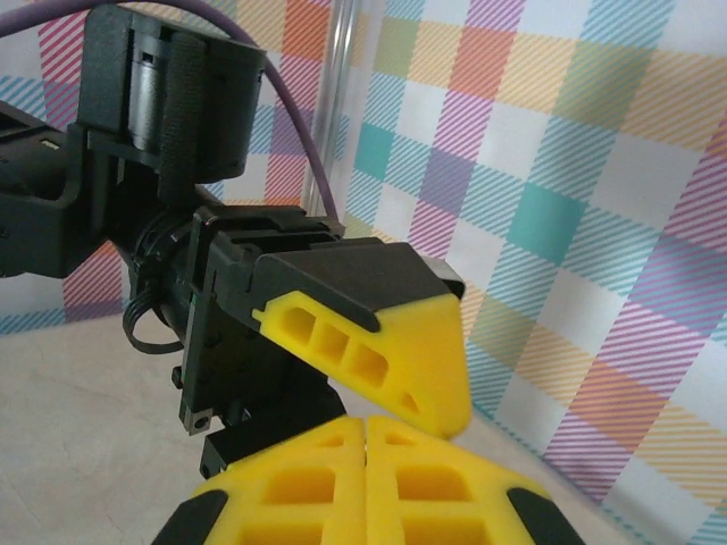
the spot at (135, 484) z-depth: 46.6 cm
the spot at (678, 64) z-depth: 46.7 cm
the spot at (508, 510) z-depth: 5.9 cm
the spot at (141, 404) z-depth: 56.1 cm
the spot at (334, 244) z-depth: 15.5 cm
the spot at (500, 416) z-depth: 68.7 cm
